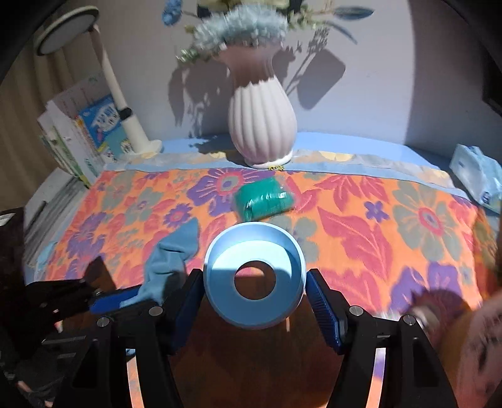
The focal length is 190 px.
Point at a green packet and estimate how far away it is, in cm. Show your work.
Pixel: (262, 199)
Edge pixels: (234, 207), (288, 190)
Size in the image = √((288 − 234)² + (207 − 190)²) = 57 px
Physical size ≈ 5.6 cm
Distance from the camera = focal length × physical size / size in the image = 190 × 5.6 / 57 = 18.7 cm
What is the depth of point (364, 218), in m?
0.170
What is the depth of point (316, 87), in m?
0.260
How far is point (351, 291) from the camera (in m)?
0.130
